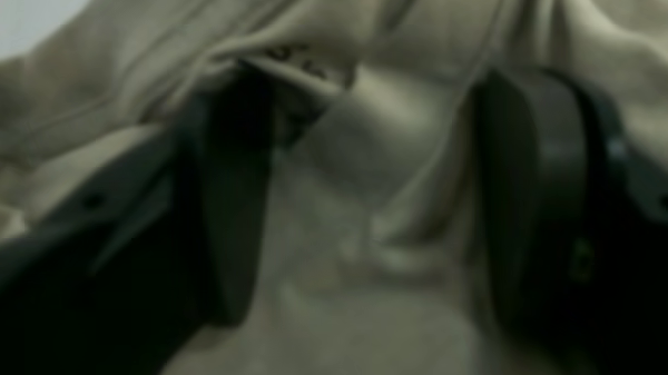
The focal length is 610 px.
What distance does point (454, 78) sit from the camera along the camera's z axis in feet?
0.36

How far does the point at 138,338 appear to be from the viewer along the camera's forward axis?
85mm

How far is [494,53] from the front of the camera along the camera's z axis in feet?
0.35

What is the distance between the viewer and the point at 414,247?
4.34 inches

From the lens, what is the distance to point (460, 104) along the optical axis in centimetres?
10.8

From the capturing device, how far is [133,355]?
0.275ft

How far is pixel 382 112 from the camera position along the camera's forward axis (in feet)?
0.35

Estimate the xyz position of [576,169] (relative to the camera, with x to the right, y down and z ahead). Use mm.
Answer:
(33, -2, 80)

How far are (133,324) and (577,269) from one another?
2.43 inches

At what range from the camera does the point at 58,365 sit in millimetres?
72

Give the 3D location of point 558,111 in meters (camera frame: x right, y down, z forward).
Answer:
(0.032, -0.011, 0.083)
